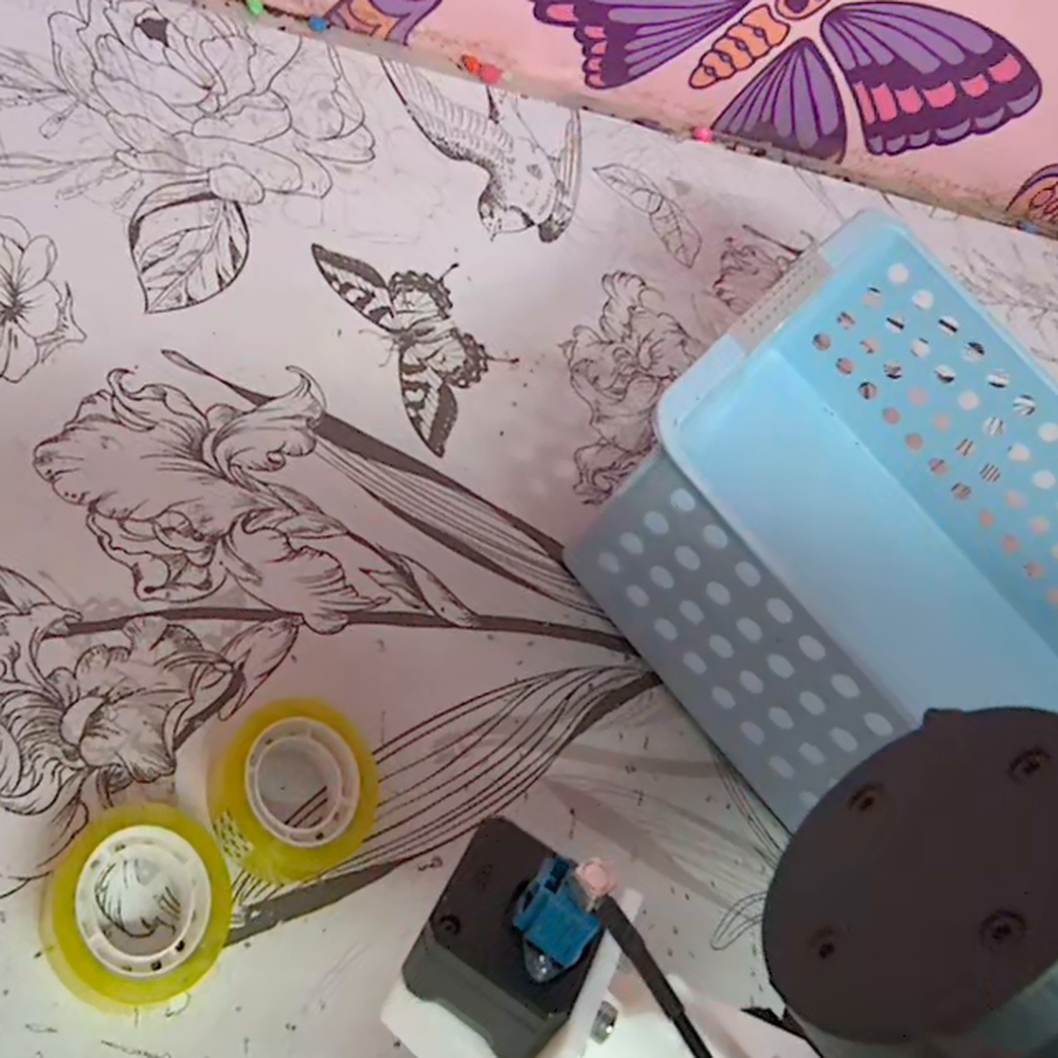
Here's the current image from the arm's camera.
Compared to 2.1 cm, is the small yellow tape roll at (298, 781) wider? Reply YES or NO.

YES.

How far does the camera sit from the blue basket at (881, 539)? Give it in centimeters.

Roughly 49.7 cm.

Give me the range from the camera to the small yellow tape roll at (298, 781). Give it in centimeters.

Roughly 34.3 cm.

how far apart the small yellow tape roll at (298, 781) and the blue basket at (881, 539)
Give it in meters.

Roughly 0.298 m.

